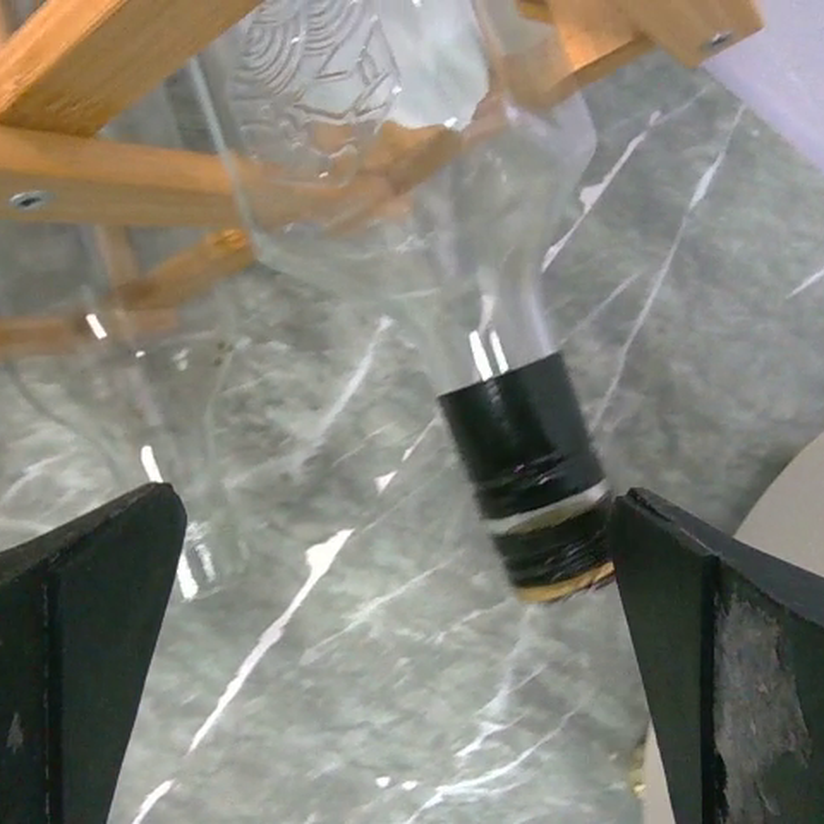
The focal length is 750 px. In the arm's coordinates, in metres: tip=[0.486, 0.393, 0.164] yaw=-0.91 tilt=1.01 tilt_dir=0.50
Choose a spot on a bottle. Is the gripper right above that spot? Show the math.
Bottle: at (402, 124)
Where the gripper would land: (321, 500)
Gap right in the picture ~ 0.001 m
Gap up in the picture ~ 0.076 m
Picture right, in the arm's axes = (cos(yaw), sin(yaw)) = (cos(-0.91), sin(-0.91)) = (0.614, -0.790)
Picture up, in the arm's axes = (-sin(yaw), cos(yaw)) = (0.790, 0.614)
Move = gap right * picture right + gap up * picture up = 0.001 * (0.614, -0.790) + 0.076 * (0.790, 0.614) = (0.061, 0.046) m
Goal = tip + move = (0.486, 0.393) + (0.061, 0.046) = (0.547, 0.439) m
Length of the move = sqrt(0.061**2 + 0.046**2) = 0.076 m
Lined up (within 0.02 m)? 0.076 >= 0.02, so no
